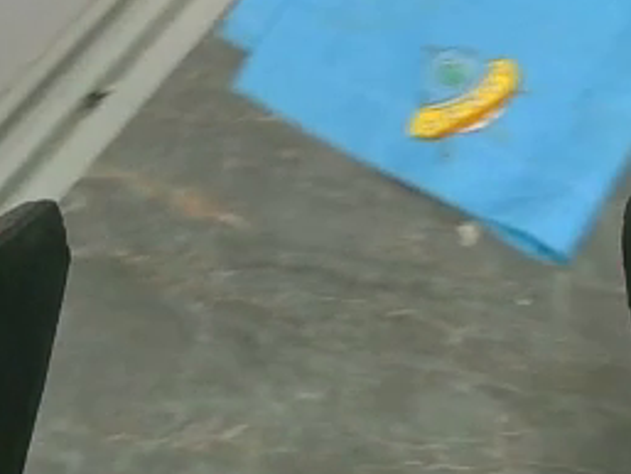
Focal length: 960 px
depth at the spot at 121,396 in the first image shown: 372 mm
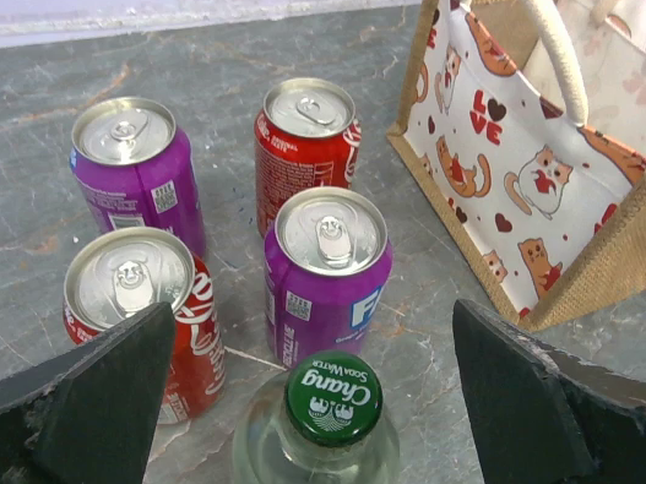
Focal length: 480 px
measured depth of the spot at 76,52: 479 mm
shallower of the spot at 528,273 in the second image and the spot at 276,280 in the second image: The spot at 276,280 in the second image
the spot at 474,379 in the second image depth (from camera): 127 mm
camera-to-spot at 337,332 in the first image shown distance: 381 mm
